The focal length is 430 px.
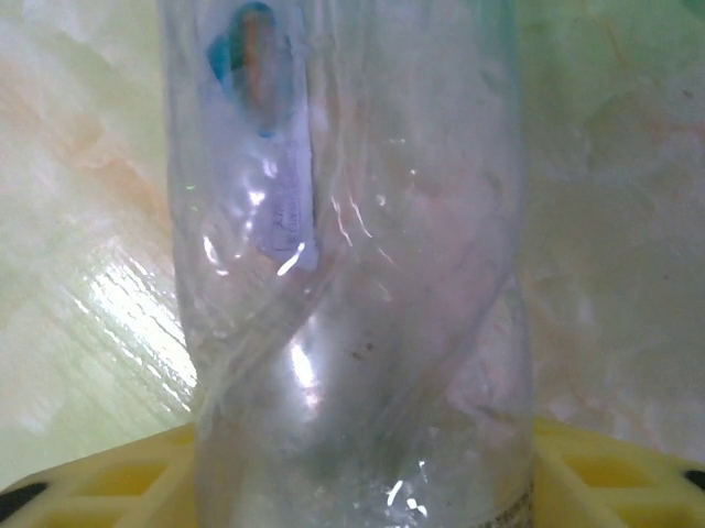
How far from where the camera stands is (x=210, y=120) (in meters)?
0.092

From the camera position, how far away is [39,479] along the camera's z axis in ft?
0.216

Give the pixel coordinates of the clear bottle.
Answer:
[353,275]

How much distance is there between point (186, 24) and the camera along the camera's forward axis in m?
0.097

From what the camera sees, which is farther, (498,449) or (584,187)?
(584,187)

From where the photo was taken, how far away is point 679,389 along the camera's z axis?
0.105 meters

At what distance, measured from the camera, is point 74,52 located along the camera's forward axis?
98 millimetres

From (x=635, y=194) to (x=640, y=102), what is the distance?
0.021 meters

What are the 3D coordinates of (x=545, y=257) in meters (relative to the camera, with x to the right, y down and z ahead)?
(0.045, -0.002, 0.102)

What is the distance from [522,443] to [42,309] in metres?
0.109

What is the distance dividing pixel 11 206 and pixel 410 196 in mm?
93

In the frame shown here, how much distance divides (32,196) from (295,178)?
6.5 cm

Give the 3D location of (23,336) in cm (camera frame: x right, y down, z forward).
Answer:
(-8.0, 1.7, 10.2)

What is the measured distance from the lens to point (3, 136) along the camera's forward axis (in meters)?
0.099

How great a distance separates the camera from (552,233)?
0.334 feet

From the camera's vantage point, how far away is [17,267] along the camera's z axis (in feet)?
0.331

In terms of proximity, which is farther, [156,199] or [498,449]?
[156,199]
